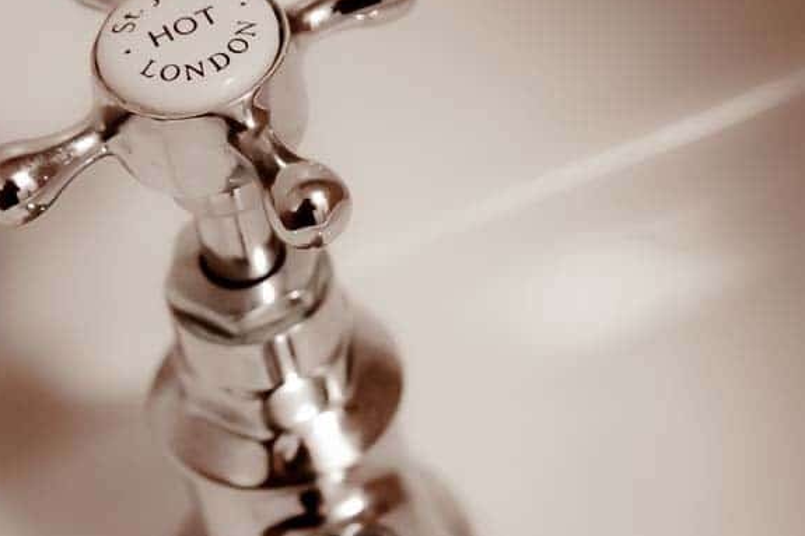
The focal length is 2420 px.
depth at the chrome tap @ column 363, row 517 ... 13.8 inches
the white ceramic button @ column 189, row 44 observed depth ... 11.8 inches
